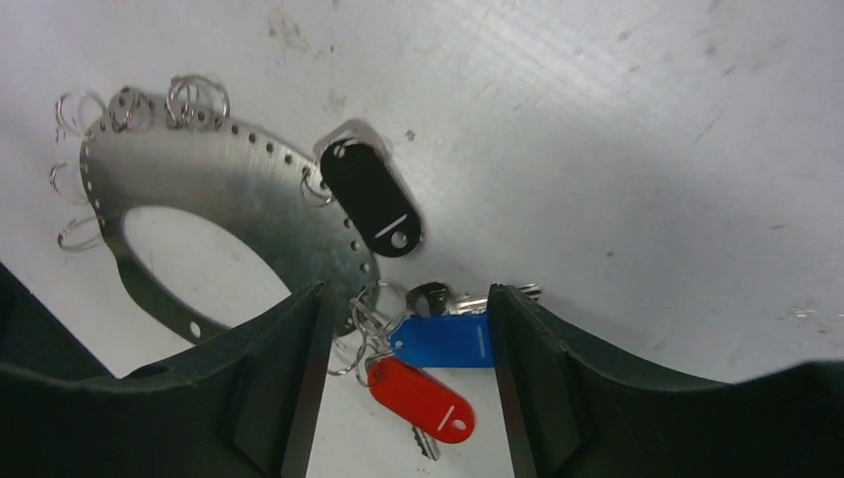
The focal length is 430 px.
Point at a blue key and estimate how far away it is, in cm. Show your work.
Location: (442, 341)
Opposite edges: (440, 317), (442, 367)
Apparent span = sqrt((442 - 440)**2 + (367 - 317)**2) = 50 px
Real span ~ 2.1 cm
Distance from the camera = focal length * real span / apparent span = 430 * 2.1 / 50 = 18.1 cm
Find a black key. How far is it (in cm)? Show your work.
Location: (370, 199)
Opposite edges: (334, 141), (409, 252)
Apparent span = sqrt((409 - 334)**2 + (252 - 141)**2) = 134 px
Real span ~ 5.0 cm
Distance from the camera = focal length * real span / apparent span = 430 * 5.0 / 134 = 16.0 cm
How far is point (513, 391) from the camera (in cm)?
11.6
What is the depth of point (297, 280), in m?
0.19
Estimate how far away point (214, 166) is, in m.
0.20
